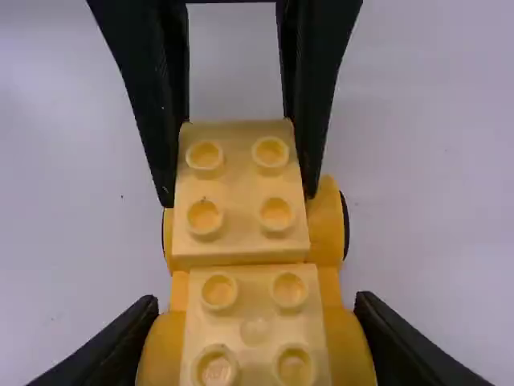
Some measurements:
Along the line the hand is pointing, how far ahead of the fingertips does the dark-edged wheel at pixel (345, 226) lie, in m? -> 0.019 m.
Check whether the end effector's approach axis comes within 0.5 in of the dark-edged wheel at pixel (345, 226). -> Nope.
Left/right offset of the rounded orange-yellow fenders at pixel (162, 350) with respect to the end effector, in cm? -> Left 2.3 cm.
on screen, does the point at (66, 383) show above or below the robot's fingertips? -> Below.
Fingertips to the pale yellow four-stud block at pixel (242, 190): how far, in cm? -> 3.9 cm.
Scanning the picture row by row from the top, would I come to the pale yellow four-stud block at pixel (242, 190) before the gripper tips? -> Yep.
